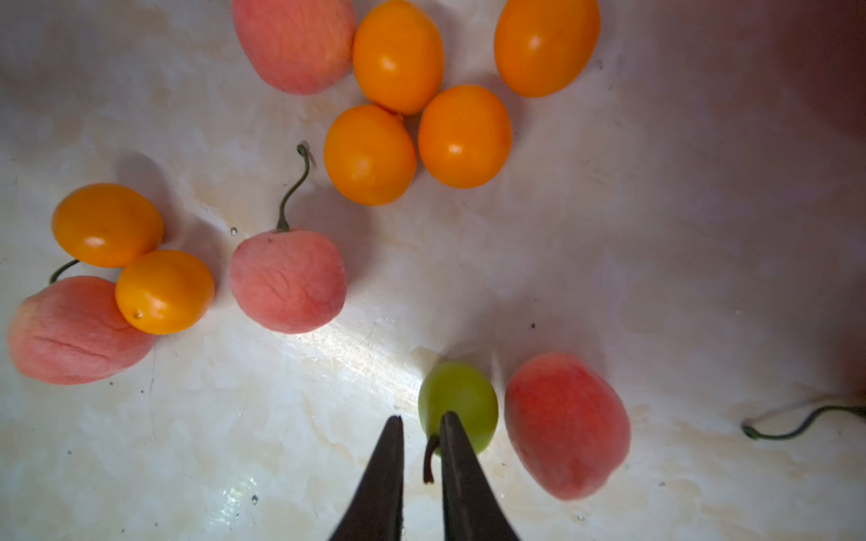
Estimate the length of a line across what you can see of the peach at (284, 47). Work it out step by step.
Real size: about 3.5 cm
Edges: (241, 47), (352, 47)
Size in the image = 352 - 241 = 111 px
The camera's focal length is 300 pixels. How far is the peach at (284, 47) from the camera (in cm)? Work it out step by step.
Depth = focal length * real size / size in the image = 300 * 3.5 / 111 = 9.5 cm
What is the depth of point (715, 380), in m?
0.12
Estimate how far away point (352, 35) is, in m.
0.10
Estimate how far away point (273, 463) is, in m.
0.15
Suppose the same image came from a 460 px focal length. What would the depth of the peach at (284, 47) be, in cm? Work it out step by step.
Depth = focal length * real size / size in the image = 460 * 3.5 / 111 = 14.5 cm
